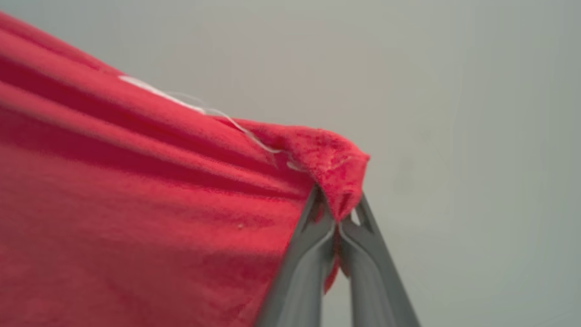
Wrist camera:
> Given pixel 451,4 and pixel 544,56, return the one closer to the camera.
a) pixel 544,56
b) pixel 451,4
a
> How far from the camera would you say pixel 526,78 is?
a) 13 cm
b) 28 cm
b
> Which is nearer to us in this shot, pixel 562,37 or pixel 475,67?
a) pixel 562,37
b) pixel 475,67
a
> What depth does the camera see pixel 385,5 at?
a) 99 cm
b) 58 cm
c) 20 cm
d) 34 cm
d
